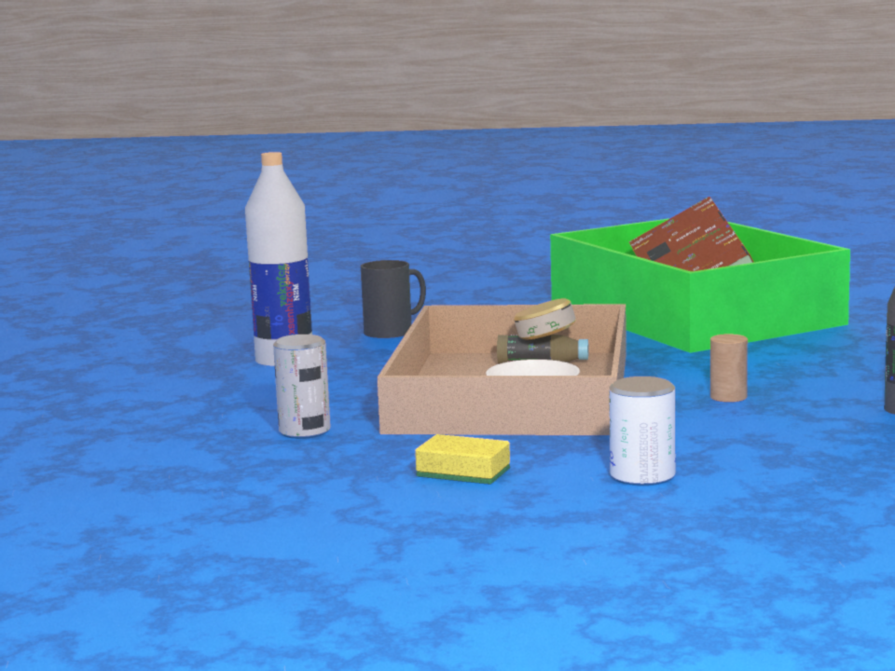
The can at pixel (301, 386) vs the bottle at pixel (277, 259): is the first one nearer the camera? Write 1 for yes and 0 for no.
1
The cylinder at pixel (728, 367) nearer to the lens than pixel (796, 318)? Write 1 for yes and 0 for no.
1
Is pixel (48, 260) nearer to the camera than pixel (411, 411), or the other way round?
The closer one is pixel (411, 411).
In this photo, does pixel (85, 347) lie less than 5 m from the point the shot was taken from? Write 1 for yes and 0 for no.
1
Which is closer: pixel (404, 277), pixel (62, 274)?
It looks like pixel (404, 277) is nearer.
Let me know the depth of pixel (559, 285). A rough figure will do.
It's 2.7 m away.
